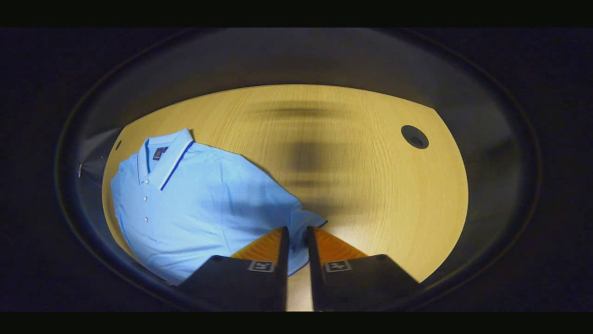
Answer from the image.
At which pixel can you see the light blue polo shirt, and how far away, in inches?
(198, 204), 6 inches
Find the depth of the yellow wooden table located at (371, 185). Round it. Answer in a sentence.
The camera is 6 inches from the yellow wooden table located at (371, 185).
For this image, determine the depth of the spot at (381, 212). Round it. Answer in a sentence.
It's about 6 inches away.
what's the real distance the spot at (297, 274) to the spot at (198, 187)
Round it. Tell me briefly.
Looks like 6 inches.
